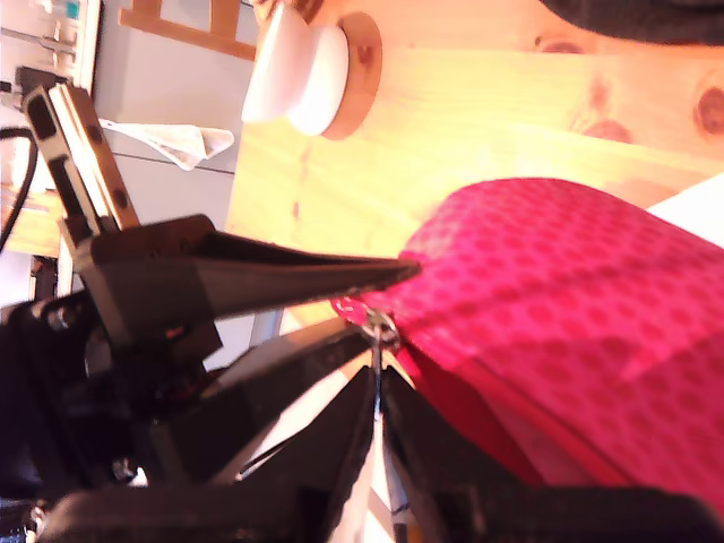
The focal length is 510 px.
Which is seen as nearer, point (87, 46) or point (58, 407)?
point (58, 407)

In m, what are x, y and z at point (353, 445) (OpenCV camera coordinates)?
(-0.003, 0.030, 0.091)

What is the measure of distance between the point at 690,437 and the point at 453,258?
67mm

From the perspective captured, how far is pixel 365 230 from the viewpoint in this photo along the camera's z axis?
1.667 ft

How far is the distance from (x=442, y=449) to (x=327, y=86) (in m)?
0.53

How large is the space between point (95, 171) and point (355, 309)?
0.09 metres

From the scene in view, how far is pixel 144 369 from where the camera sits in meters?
0.15

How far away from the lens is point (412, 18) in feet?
1.53

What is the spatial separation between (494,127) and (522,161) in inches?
1.55

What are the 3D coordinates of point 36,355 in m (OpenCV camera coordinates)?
(-0.093, 0.023, 0.144)

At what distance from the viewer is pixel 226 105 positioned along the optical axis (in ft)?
7.09

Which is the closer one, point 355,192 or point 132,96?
point 355,192

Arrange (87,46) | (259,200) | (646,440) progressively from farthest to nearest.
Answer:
(87,46)
(259,200)
(646,440)

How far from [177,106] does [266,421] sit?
2.19 metres

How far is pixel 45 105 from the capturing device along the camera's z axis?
0.15m

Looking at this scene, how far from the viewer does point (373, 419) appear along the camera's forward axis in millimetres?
116

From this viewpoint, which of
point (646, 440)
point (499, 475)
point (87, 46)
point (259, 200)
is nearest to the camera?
point (499, 475)

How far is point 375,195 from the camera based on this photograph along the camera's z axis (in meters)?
0.50

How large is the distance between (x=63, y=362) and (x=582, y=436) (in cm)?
13.7

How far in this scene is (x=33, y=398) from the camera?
14.5 centimetres

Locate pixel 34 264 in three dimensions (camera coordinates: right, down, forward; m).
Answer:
(-1.291, -0.040, 1.981)

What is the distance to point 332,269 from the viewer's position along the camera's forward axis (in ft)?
0.46

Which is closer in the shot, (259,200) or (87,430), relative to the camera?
(87,430)
